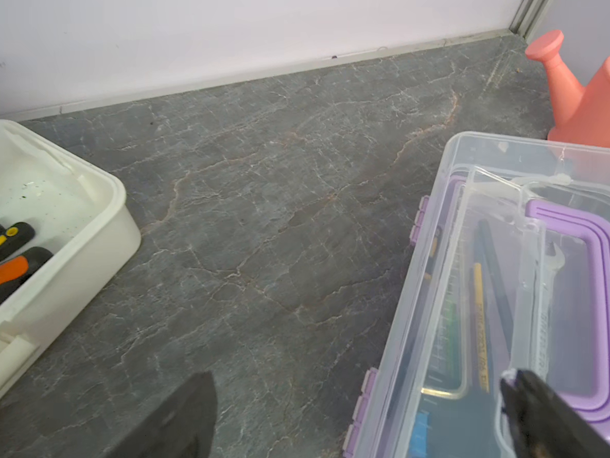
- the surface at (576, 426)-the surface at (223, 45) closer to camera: The surface at (576, 426)
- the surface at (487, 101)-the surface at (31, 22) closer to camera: The surface at (31, 22)
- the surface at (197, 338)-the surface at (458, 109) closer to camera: The surface at (197, 338)
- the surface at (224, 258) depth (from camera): 13.9 inches
